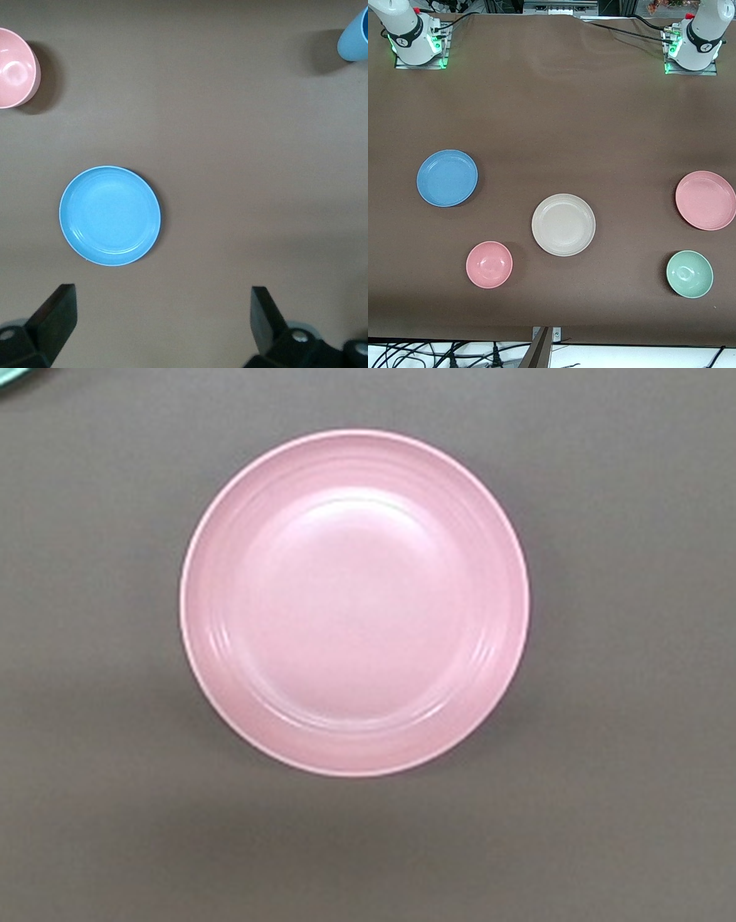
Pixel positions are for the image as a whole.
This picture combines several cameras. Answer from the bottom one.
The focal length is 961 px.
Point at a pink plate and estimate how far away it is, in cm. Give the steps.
Position in the image: (357, 599)
Edges: (179, 603), (529, 603)
Apparent span = 529 − 179 = 350 px
Real span ≈ 19.9 cm
Depth = focal length × real span / apparent span = 961 × 19.9 / 350 = 54.6 cm
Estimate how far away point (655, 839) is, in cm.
58.4
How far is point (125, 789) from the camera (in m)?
0.586
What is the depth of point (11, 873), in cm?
59.5
